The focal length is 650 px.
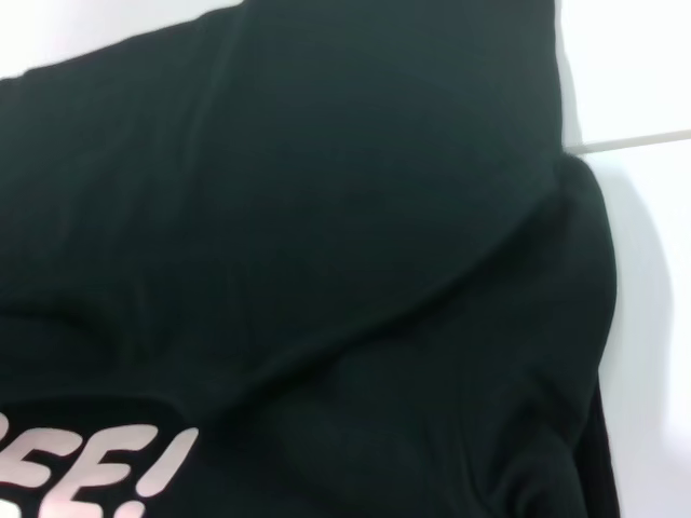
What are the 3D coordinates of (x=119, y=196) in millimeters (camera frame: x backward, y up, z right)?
(-405, 39, -143)

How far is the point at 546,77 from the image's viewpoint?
1.138ft

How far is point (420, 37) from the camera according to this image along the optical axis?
396mm

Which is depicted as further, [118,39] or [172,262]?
[118,39]

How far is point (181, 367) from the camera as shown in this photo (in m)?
0.319

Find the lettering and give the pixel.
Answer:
[97,464]

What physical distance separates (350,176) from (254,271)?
7.3cm

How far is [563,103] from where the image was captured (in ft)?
1.092

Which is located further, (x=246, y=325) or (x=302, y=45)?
(x=302, y=45)

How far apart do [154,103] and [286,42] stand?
101 mm

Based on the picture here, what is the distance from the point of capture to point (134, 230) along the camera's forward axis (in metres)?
0.384

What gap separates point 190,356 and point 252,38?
242 mm

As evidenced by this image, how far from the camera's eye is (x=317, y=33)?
43.2 centimetres

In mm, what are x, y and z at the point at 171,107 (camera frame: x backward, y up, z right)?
(-443, 104, -122)

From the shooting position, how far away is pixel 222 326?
0.326 metres

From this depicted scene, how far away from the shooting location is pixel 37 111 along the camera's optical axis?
0.505 metres

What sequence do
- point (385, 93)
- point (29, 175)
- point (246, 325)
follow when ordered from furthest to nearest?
point (29, 175), point (385, 93), point (246, 325)

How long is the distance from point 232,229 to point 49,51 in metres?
0.315
